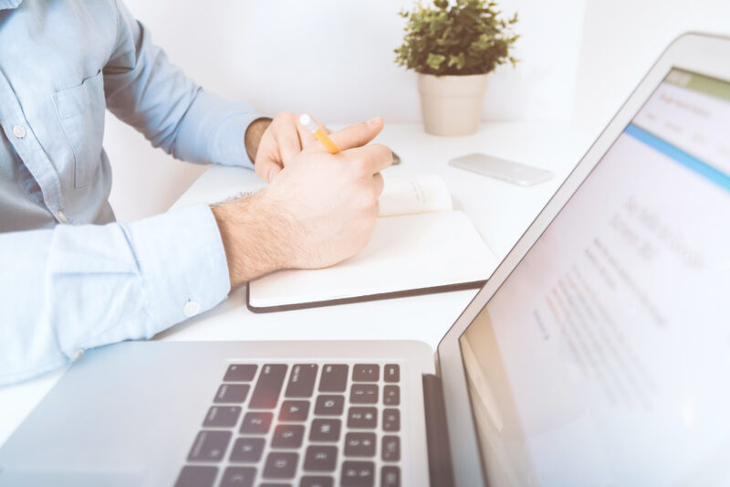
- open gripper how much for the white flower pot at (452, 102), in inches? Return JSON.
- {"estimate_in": 3.6}
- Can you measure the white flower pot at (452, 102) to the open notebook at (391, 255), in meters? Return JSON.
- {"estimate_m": 0.419}
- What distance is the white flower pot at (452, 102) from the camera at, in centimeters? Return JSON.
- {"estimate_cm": 88.2}
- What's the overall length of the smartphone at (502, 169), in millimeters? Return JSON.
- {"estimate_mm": 123}
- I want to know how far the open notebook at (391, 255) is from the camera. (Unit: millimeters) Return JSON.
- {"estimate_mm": 536}
